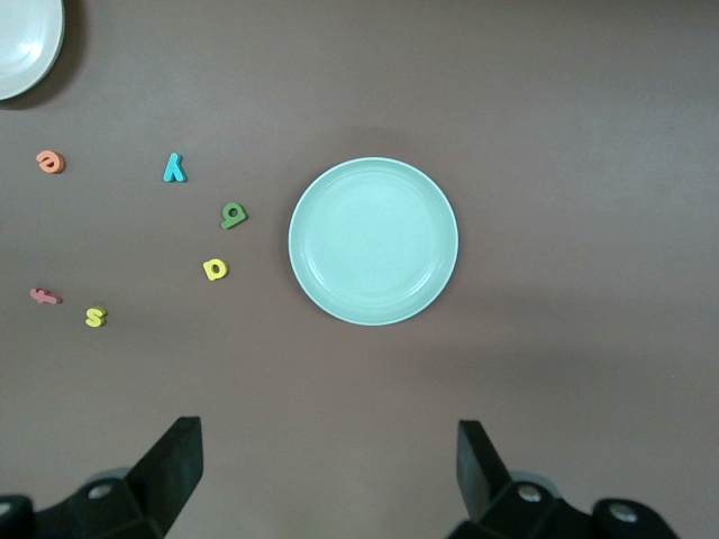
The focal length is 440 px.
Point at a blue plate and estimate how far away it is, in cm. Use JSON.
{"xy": [373, 227], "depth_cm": 52.7}
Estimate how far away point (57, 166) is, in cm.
51.2
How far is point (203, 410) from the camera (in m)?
0.580
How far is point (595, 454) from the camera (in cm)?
58.8
